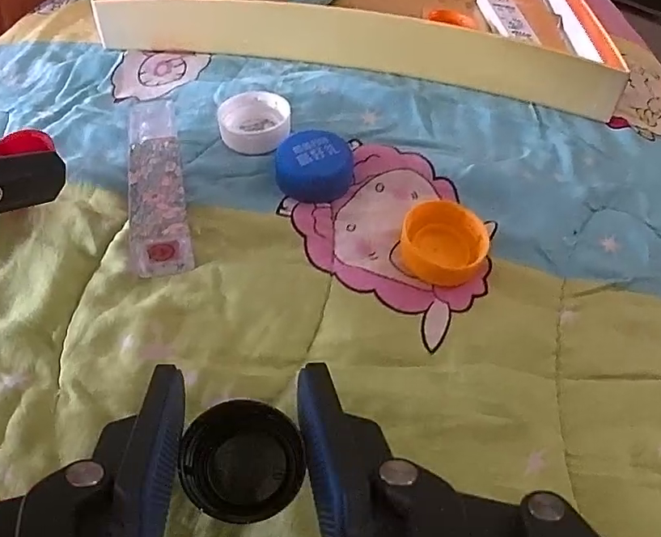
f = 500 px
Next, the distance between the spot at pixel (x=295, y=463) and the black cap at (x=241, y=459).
1.4 centimeters
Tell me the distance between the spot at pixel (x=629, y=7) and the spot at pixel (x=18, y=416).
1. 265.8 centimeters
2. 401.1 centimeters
1.
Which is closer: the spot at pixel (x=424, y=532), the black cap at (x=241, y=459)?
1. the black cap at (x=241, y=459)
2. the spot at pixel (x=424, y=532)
2.
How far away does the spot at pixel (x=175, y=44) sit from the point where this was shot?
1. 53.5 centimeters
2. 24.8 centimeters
2.
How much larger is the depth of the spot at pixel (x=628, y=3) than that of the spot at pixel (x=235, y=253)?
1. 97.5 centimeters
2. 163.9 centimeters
2.
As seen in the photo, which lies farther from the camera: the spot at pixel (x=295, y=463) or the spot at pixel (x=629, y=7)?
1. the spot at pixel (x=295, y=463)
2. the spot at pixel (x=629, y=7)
2.
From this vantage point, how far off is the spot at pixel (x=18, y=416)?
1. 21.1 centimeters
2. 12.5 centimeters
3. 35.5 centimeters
2.
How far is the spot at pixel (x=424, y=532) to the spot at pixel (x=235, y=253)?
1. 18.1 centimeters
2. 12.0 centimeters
2.
